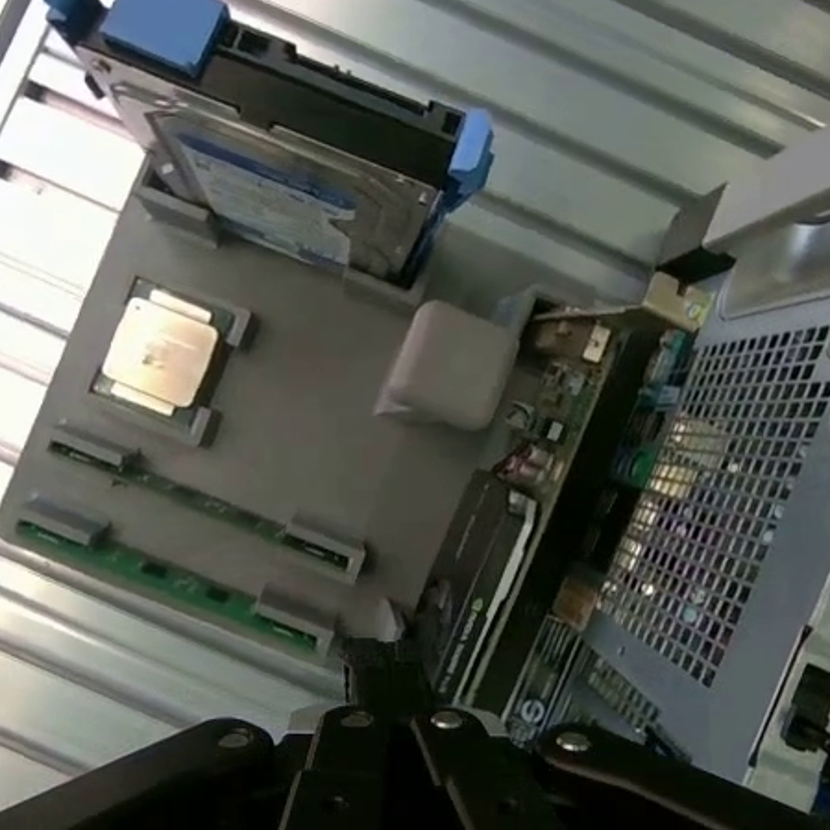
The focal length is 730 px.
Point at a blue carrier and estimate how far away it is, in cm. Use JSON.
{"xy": [156, 19], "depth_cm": 18.0}
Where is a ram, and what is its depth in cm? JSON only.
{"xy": [169, 577], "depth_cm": 31.4}
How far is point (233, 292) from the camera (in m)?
0.331
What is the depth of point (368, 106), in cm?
18.6
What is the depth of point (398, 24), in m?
0.346
